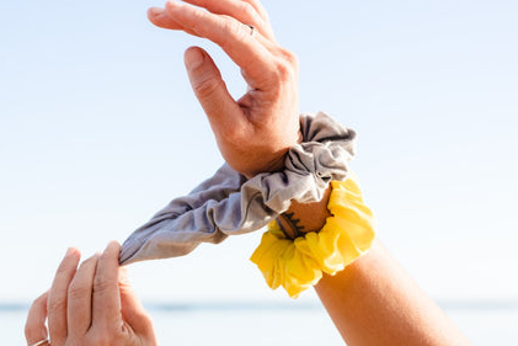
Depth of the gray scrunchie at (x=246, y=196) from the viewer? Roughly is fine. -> 36 inches
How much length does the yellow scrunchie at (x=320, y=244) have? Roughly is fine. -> 4 inches
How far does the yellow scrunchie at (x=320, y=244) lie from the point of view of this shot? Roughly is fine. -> 37 inches
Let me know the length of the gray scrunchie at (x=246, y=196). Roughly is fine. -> 8 inches
